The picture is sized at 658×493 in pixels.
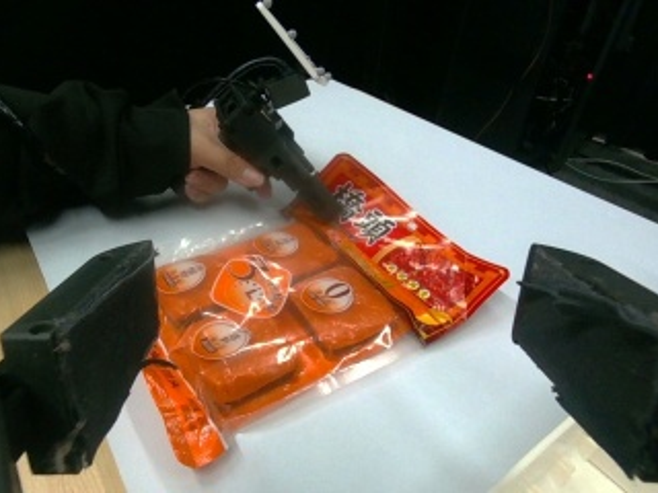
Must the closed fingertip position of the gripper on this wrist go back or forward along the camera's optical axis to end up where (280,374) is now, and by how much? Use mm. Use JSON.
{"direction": "forward", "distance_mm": 153}

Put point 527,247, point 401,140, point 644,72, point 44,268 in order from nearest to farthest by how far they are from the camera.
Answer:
1. point 44,268
2. point 527,247
3. point 401,140
4. point 644,72

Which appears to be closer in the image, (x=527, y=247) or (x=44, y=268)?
(x=44, y=268)

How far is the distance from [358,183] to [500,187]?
0.17 metres

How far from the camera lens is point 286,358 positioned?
0.886 ft

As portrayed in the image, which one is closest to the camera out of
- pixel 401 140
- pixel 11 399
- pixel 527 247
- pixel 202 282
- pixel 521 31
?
pixel 11 399

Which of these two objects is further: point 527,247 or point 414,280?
point 527,247

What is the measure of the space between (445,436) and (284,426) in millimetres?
91

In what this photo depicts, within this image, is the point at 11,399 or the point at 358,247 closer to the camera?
the point at 11,399

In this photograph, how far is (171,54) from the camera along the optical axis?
1163mm

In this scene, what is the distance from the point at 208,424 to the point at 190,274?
0.12 meters

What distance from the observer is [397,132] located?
58.9 centimetres

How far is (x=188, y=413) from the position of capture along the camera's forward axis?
0.24m

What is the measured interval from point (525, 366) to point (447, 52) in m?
1.37

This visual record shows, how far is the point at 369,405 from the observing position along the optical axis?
0.27 meters

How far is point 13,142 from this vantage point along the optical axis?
0.34 m

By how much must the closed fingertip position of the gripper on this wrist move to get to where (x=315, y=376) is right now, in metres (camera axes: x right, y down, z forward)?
(-0.008, 0.074, 0.163)

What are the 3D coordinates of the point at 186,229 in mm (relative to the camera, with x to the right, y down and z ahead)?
(-129, -16, 395)

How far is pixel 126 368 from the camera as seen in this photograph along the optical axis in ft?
0.26

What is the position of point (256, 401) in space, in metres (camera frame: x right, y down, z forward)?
(-0.043, 0.091, 0.258)

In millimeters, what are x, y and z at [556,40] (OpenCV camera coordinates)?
(694, -636, 1428)

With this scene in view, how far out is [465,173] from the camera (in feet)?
1.68

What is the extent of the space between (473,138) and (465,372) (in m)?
1.50

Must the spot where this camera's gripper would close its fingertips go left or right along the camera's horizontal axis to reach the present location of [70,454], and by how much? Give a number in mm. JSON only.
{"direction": "left", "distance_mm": 39}

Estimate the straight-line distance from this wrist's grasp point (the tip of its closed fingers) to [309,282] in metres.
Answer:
0.21

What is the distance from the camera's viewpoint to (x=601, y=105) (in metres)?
2.04
